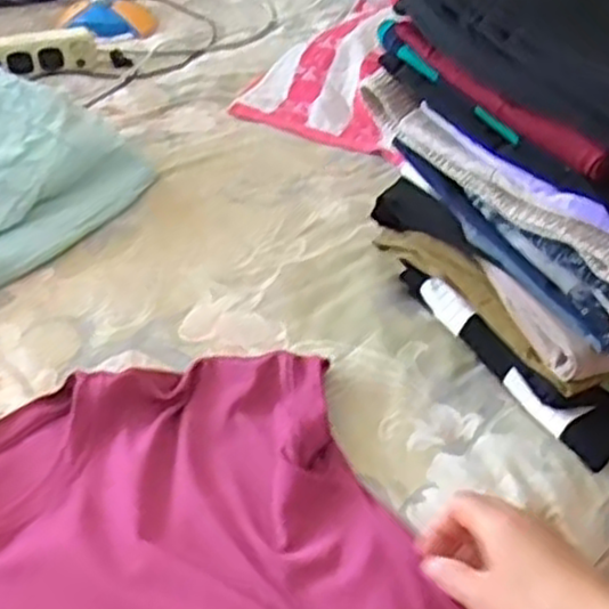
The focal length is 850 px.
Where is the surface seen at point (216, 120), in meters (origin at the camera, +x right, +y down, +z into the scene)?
(-0.118, -0.250, 1.169)

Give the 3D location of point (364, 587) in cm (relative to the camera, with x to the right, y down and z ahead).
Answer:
(4.0, 18.6, 57.0)

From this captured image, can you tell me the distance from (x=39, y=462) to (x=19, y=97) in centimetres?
46.5

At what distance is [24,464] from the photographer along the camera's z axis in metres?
0.664

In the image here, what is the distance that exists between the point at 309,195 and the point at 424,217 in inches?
10.01

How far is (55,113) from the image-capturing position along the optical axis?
3.139ft

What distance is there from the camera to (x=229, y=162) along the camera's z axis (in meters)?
1.083

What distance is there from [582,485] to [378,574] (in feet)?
0.577

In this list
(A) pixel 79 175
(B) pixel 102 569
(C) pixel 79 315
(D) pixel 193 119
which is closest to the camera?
(B) pixel 102 569

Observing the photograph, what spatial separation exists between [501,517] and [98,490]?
0.297 meters

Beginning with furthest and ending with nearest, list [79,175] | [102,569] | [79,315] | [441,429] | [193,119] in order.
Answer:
1. [193,119]
2. [79,175]
3. [79,315]
4. [441,429]
5. [102,569]

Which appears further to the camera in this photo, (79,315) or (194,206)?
(194,206)

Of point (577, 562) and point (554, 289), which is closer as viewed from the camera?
point (577, 562)

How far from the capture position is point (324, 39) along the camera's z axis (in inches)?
48.70

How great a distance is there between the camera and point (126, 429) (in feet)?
2.257

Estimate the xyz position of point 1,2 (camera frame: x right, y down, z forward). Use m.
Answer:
(-0.512, -0.515, 1.504)

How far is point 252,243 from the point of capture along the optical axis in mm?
912

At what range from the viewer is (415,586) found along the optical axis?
567 mm

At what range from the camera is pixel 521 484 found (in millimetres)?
637

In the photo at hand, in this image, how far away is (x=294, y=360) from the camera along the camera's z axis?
732mm

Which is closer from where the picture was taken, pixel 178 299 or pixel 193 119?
pixel 178 299

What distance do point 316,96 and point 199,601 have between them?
775 mm

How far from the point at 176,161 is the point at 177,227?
0.548 feet
